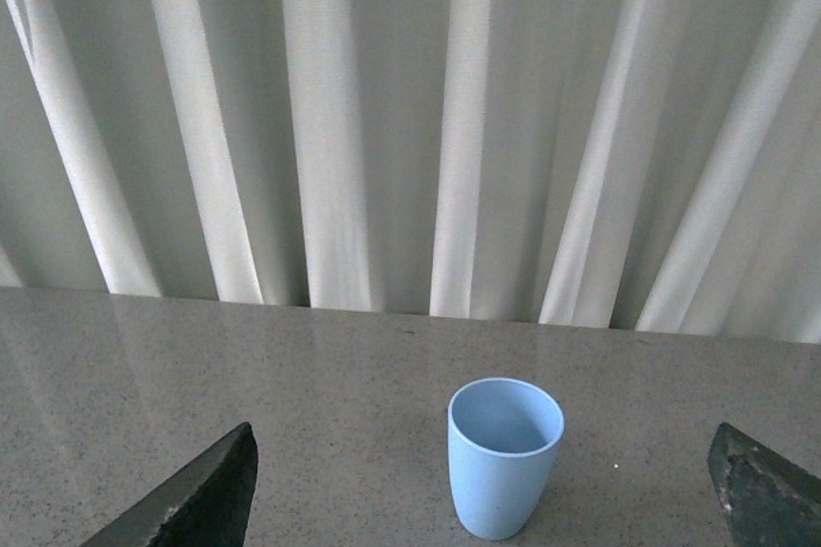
Relative to the jaws, the side-to-side position of the blue cup is 4 cm right.
